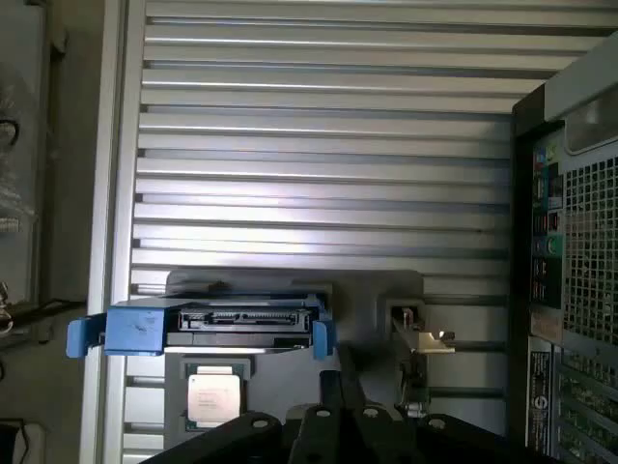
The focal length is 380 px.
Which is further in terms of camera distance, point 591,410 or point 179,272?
point 179,272

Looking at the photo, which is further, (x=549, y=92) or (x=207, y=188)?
(x=207, y=188)

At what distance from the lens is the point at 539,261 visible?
0.297m

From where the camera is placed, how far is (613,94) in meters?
0.220

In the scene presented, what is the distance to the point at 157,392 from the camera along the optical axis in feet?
1.071

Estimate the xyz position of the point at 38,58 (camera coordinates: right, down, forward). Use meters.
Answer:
(-0.790, -0.521, 1.100)

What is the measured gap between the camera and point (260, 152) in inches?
13.20

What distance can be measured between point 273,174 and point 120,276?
162 millimetres

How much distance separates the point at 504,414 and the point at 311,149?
28.2cm

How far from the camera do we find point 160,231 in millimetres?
334

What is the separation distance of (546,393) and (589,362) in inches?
2.07

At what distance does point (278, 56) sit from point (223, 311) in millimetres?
254

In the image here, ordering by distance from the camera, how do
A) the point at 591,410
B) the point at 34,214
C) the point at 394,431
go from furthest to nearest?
the point at 34,214, the point at 591,410, the point at 394,431

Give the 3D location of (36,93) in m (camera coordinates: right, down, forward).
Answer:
(-0.789, -0.416, 1.090)

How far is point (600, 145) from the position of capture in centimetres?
23.6

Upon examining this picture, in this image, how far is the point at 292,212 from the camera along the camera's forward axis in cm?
33.3

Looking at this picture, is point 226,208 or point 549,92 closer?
point 549,92

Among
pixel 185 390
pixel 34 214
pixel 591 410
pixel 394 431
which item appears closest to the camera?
pixel 394 431

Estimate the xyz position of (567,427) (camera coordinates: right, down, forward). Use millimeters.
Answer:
(197, 146, 286)

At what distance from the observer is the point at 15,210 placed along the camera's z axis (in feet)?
3.493

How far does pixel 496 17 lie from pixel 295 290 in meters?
0.299

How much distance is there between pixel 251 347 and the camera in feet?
0.562

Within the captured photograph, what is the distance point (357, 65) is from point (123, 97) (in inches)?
8.42
